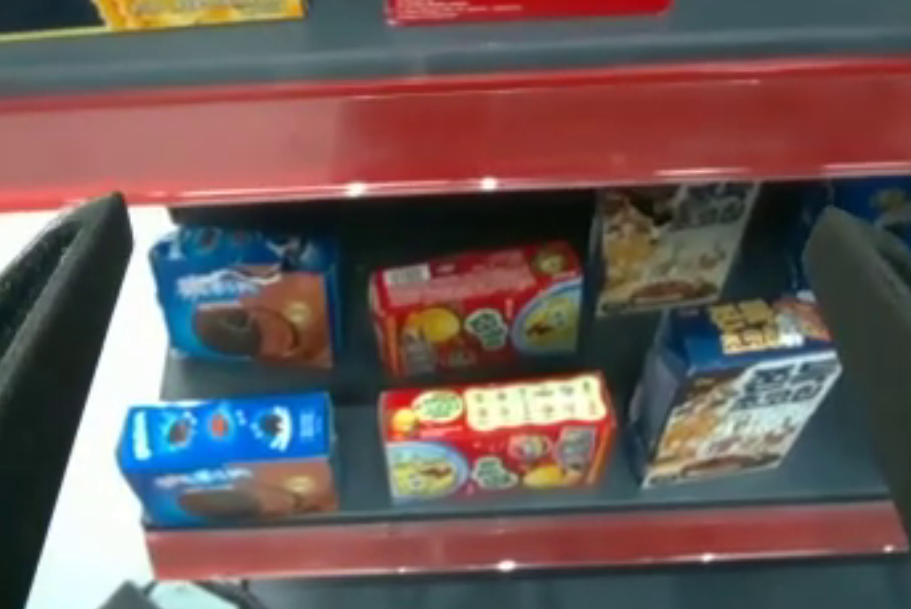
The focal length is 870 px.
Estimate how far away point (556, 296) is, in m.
0.619
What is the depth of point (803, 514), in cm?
60.5
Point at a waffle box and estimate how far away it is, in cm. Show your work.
Location: (513, 434)
Opposite edges: (387, 447), (614, 427)
Size in pixels = sqrt((614 - 387)^2 + (447 - 427)^2) = 228 px
True size ≈ 14.7 cm
Distance = focal length * true size / size in pixels = 870 * 14.7 / 228 = 56.1 cm
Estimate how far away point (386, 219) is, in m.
0.683
